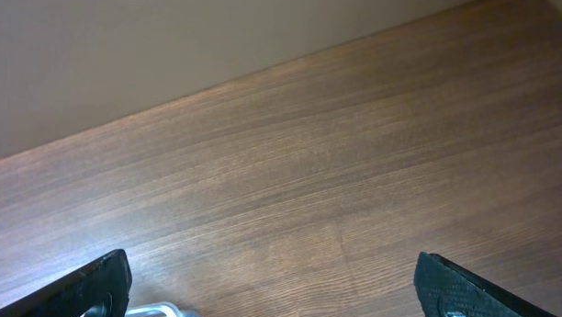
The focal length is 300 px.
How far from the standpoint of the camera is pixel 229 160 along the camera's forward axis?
0.458m

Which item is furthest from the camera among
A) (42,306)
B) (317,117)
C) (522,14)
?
(522,14)

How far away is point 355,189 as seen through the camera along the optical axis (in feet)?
1.361

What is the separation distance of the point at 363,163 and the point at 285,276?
189mm

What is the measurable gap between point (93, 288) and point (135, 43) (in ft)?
1.319

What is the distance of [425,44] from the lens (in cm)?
50.7

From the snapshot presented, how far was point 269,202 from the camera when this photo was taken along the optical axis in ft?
1.385

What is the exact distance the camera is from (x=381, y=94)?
1.561 feet

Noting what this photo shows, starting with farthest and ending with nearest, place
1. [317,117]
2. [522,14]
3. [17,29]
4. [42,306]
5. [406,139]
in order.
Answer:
1. [522,14]
2. [317,117]
3. [406,139]
4. [17,29]
5. [42,306]

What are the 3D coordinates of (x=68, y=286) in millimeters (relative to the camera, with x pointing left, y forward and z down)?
(49, 68, 29)

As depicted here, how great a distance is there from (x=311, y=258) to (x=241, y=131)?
22.1cm

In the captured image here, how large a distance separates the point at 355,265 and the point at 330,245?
0.127 feet

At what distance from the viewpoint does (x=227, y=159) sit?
0.459m

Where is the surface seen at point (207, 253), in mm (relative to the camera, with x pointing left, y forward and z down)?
(100, 402, 128)

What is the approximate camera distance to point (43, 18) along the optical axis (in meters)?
0.334

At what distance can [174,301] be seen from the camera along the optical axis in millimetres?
381

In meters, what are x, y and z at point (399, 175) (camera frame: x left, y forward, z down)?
(-0.166, 0.416, 0.023)

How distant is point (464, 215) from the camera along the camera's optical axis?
382mm

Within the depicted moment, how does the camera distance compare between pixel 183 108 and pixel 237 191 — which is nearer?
pixel 237 191

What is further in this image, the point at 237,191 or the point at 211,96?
the point at 211,96

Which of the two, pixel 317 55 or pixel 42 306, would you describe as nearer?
pixel 42 306

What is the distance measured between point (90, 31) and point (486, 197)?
54.8 cm

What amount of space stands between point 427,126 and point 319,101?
0.551 feet
